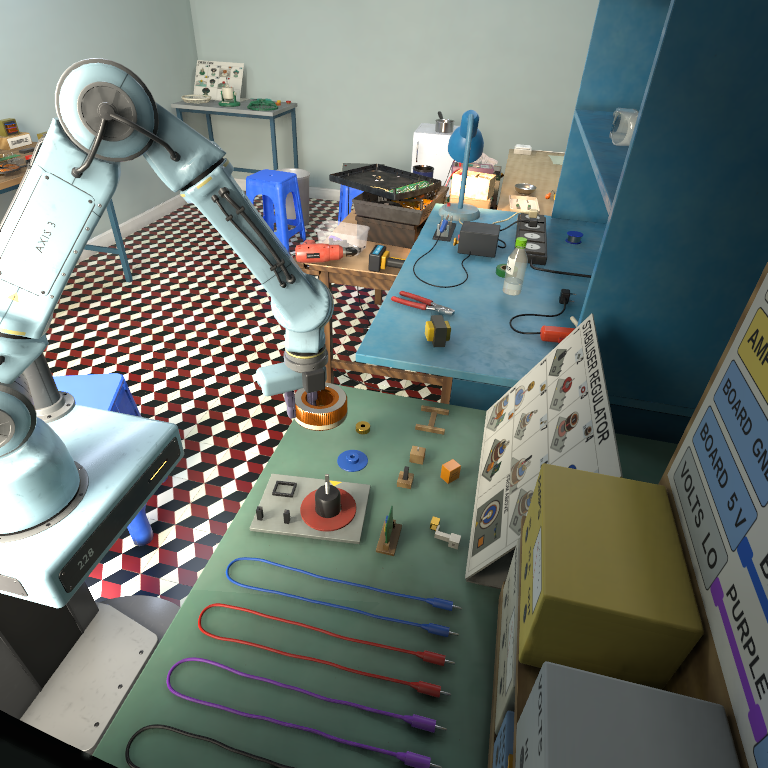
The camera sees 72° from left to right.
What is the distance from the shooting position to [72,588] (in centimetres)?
73.2

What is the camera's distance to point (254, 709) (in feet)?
2.107

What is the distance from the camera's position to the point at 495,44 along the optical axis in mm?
3903

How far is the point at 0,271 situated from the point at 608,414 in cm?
76.9

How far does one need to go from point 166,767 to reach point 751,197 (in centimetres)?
111.8

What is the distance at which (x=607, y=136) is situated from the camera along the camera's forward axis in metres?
1.404

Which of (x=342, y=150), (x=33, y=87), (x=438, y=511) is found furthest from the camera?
(x=342, y=150)

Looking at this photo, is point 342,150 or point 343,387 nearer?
point 343,387

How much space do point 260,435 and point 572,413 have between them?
1.626m

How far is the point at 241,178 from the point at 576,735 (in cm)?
528.4

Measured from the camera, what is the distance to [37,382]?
2.928 ft

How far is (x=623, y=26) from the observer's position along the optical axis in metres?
1.632

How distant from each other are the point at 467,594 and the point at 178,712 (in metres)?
0.407

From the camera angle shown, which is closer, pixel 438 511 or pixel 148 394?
pixel 438 511

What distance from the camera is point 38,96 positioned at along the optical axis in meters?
3.042

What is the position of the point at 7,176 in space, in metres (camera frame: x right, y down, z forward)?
(-1.716, -0.946, 2.402)

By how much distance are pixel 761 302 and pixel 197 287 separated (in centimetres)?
326.9

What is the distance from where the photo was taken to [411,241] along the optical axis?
2.175 m

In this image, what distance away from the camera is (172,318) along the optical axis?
2972 mm

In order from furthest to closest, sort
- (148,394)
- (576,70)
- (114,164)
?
(576,70), (148,394), (114,164)

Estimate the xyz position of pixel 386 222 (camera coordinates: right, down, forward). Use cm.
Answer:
(1.0, -66.0, 215.2)

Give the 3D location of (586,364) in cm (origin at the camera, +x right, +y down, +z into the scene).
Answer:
(32.8, -3.2, 85.5)

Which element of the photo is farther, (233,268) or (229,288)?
(233,268)
